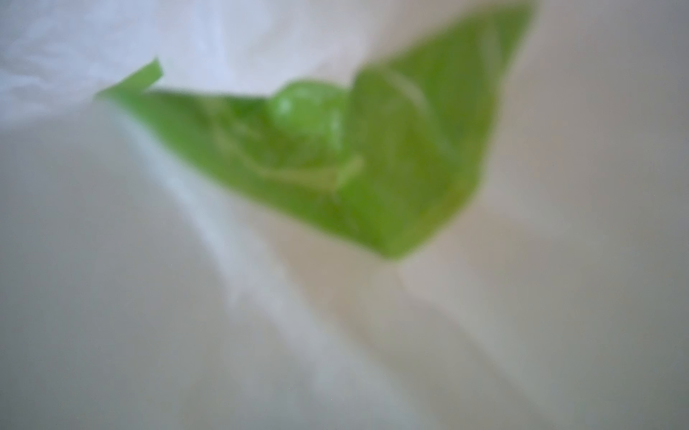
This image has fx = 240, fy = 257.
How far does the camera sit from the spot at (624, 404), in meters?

0.087 meters.

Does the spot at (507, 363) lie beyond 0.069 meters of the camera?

Yes.

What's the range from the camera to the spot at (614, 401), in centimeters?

8.7 centimeters.

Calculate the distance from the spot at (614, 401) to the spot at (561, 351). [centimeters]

1.9 centimeters.

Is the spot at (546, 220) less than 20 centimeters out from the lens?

Yes.

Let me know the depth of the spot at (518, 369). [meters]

0.098 meters.

